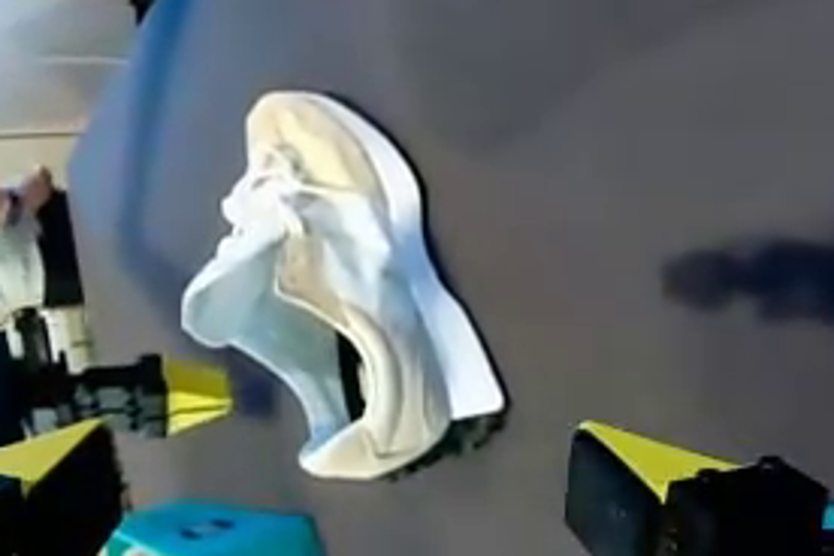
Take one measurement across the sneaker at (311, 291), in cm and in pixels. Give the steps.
Actual size ≈ 15.8 cm
Edges: (194, 339), (426, 245)
Apparent size = √((426 - 194)² + (339 - 245)²) = 250 px
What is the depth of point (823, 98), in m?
0.22
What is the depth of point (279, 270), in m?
0.36
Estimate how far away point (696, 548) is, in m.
0.06
